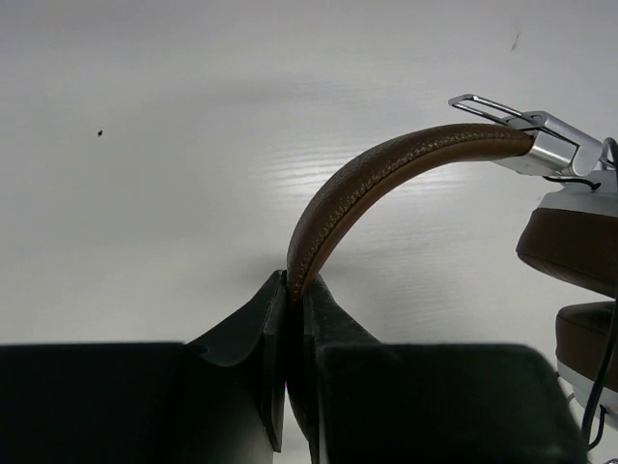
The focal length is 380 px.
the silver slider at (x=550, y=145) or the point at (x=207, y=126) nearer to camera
The silver slider at (x=550, y=145).
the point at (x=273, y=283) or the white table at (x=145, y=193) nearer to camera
The point at (x=273, y=283).
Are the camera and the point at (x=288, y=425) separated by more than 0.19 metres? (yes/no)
Yes.
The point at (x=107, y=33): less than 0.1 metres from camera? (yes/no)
No.
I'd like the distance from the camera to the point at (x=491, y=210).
~0.334 metres.
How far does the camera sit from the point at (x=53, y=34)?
~0.295 metres.
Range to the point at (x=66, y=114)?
~0.292 metres.
